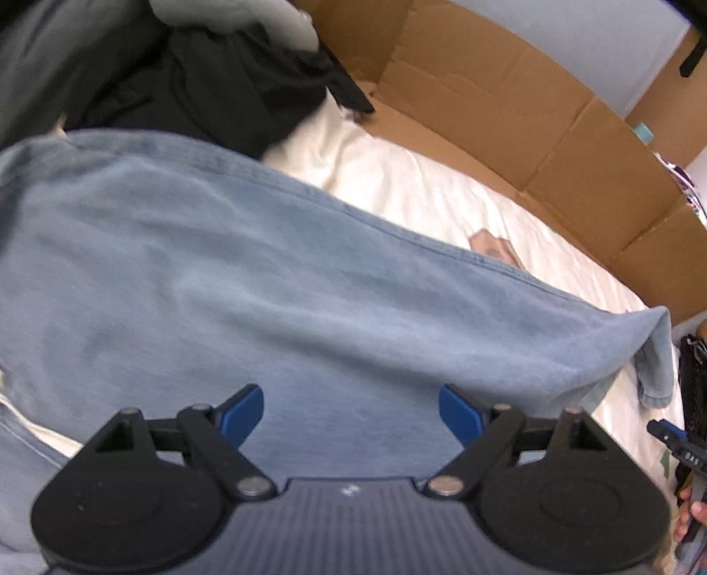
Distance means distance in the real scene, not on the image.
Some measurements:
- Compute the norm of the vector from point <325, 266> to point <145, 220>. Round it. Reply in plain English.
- The straight-line distance between point <325, 266> and point <145, 220> is 6 inches.
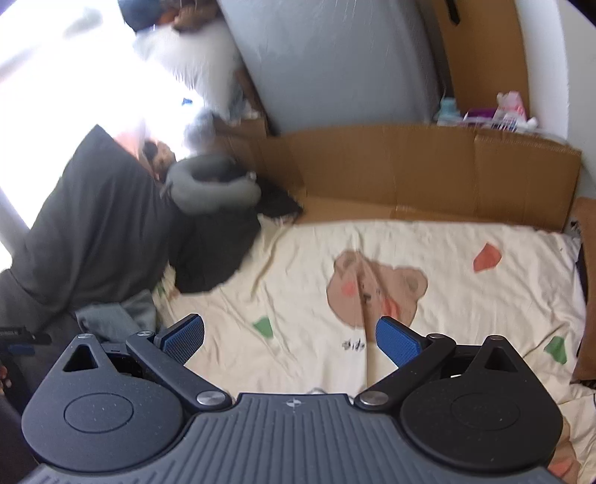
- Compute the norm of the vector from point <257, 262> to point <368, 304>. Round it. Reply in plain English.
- The straight-line distance between point <257, 262> and point <368, 304> is 11 inches.
